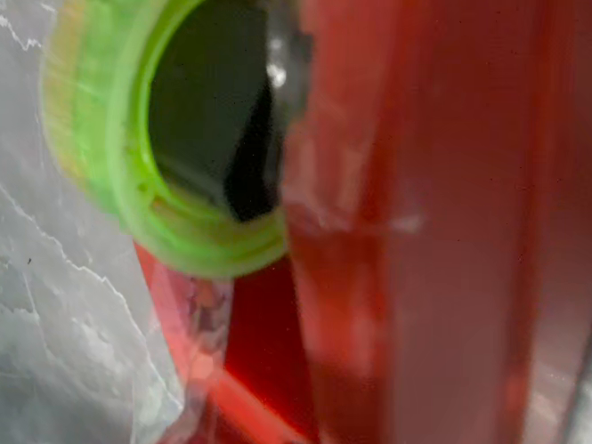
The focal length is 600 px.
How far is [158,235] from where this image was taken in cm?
6.6

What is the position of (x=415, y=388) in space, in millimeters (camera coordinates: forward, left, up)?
(73, -12, -17)

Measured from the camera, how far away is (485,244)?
0.232ft

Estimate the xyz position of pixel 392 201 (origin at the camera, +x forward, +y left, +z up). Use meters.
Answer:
(0.056, -0.008, 0.002)

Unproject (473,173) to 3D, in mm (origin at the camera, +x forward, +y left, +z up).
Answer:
(63, -16, 5)

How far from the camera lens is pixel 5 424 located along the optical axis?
1.252ft

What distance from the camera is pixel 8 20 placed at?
9.50 inches

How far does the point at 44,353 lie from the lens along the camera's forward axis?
303 mm

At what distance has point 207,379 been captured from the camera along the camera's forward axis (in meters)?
0.105

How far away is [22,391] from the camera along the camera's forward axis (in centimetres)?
34.0

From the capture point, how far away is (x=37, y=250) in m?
0.276

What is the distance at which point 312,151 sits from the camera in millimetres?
55
